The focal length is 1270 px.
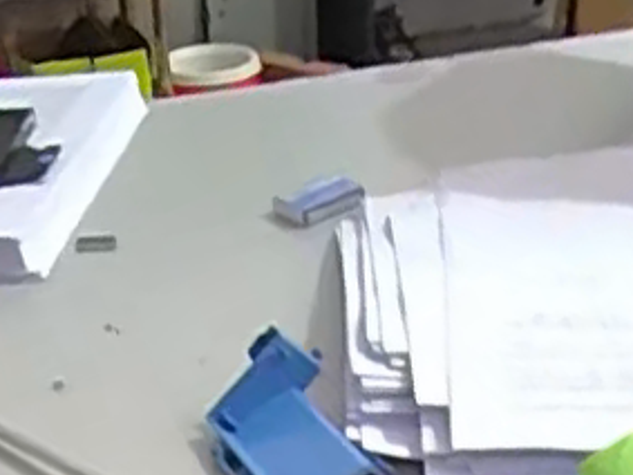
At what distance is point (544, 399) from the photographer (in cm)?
54.9

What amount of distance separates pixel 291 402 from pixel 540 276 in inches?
5.96

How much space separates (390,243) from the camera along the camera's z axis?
2.393 ft

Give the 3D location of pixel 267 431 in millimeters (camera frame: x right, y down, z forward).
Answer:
(-22, 88, 573)

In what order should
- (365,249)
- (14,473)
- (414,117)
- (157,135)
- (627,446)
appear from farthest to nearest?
(414,117) > (157,135) > (365,249) > (14,473) > (627,446)

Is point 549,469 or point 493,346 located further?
point 493,346

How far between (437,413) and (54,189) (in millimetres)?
379

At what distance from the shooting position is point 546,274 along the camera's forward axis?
650 mm

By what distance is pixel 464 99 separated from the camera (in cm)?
103.9

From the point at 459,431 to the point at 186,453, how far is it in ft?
0.44

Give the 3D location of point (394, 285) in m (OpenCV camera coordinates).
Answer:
(0.041, 0.025, 0.659)

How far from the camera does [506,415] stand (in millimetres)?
541

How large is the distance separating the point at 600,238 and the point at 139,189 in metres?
0.34

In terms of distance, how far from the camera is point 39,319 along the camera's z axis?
0.71 meters

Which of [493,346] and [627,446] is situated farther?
[493,346]

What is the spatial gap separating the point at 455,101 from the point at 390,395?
51.1 centimetres

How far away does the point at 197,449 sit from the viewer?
1.905 feet

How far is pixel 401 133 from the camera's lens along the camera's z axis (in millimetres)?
1014

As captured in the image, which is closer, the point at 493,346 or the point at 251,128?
the point at 493,346

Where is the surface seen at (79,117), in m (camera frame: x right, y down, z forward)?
(-0.181, -0.091, 0.963)

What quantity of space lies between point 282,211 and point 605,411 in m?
0.33

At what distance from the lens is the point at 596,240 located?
0.68 metres

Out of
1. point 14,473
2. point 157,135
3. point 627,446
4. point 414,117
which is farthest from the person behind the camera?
point 414,117
